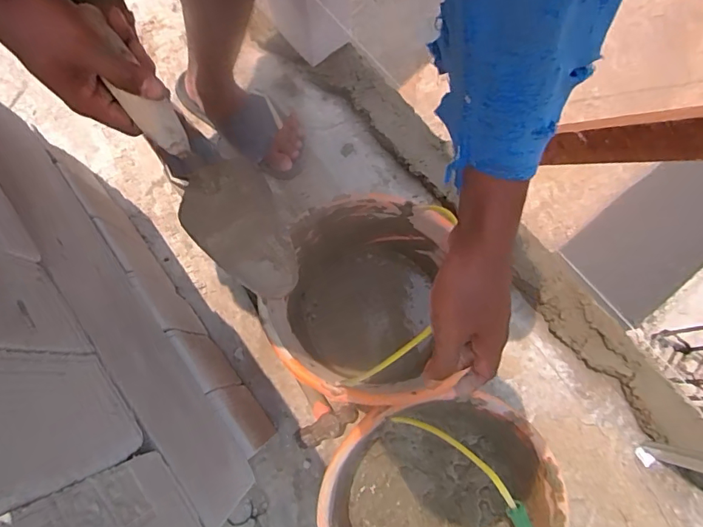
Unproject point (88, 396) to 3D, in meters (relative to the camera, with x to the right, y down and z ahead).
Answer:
(-0.204, 0.103, 0.370)

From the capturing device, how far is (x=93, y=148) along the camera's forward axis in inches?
36.73

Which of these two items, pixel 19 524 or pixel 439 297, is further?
pixel 439 297

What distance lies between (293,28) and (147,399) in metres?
0.700

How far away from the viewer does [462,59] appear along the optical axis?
0.308m

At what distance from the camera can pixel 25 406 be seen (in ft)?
0.974

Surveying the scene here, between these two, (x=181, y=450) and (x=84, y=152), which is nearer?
(x=181, y=450)

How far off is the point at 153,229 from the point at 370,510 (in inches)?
24.01

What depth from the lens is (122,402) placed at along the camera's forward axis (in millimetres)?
408

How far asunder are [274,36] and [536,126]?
789 millimetres

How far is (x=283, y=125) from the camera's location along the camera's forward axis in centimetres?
91.0

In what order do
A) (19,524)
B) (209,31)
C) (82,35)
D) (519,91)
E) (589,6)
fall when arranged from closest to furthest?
1. (19,524)
2. (589,6)
3. (519,91)
4. (82,35)
5. (209,31)

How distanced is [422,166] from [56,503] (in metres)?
0.743

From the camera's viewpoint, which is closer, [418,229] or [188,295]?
[418,229]

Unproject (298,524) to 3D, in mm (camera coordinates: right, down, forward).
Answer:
(-83, 414, 757)

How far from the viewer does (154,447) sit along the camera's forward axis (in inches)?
16.05

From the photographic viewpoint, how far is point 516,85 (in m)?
0.292

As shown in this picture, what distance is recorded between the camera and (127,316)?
55.0cm

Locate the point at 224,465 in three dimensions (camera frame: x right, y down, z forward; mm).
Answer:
(-139, 221, 522)

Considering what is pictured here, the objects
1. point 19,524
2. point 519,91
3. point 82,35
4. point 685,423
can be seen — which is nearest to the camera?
point 19,524

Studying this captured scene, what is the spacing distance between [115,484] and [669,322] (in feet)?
4.093

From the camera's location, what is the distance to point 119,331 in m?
0.499

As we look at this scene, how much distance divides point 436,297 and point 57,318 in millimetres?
315
